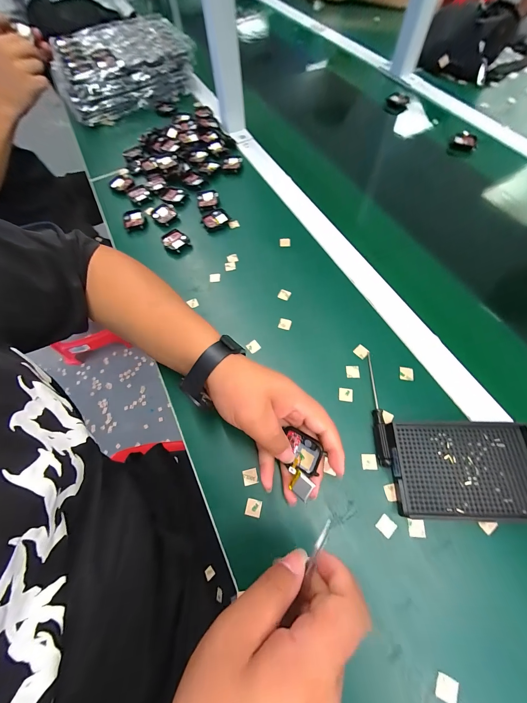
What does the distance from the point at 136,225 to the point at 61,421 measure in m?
0.35

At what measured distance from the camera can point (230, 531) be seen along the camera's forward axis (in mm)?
268

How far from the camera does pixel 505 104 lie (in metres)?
0.57

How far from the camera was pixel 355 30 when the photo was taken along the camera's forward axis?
87.2cm

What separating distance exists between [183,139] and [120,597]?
0.72 metres

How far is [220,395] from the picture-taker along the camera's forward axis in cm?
24.4

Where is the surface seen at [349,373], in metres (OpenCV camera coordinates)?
(0.106, 0.027, 0.329)

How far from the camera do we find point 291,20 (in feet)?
2.71

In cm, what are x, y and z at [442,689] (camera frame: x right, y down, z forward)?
(14.4, 27.2, 21.4)

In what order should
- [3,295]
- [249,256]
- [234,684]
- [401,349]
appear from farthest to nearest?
[249,256]
[401,349]
[3,295]
[234,684]

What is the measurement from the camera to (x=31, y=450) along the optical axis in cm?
20.2

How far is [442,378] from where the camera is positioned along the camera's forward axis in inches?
12.70

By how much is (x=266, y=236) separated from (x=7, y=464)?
405mm

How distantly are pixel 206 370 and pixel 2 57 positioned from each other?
2.412 feet

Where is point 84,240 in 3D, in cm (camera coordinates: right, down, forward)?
(-20.7, -12.9, 30.8)

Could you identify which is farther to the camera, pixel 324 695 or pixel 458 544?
pixel 458 544

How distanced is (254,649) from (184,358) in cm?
22.4

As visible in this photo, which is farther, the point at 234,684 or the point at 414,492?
the point at 414,492

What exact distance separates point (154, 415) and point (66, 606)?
35.82 inches

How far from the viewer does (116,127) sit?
623 mm

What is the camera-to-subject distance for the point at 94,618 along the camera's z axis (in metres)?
0.23

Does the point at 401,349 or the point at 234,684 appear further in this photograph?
the point at 401,349

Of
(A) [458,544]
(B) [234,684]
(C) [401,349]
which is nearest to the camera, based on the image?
(B) [234,684]
